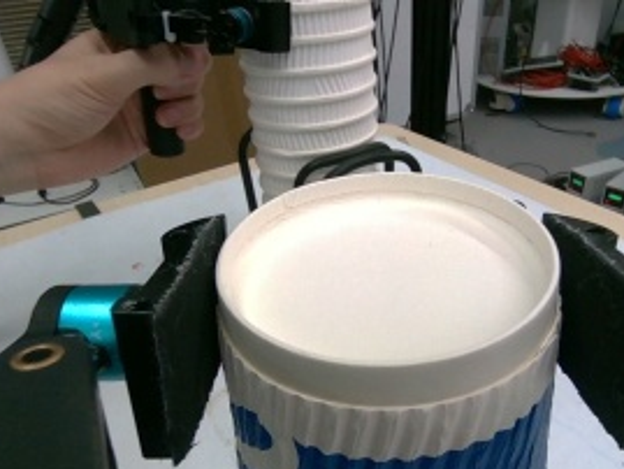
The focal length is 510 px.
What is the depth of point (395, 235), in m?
0.103
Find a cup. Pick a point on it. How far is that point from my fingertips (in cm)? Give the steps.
Where the fingertips would meet: pixel (383, 307), depth ≈ 11.2 cm
Cup: pixel (388, 319), depth ≈ 8.2 cm
Ahead = object depth - fingertip depth = 8.2 - 11.2 = -3.0 cm
Right of the fingertips ≈ -0.2 cm
Down from the fingertips ≈ 0.0 cm
Distance = √(ahead² + right² + down²) = √((-3.0)² + (-0.2)² + 0.0²) = 3.0 cm
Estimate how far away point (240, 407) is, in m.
0.087
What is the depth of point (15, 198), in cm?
195.2
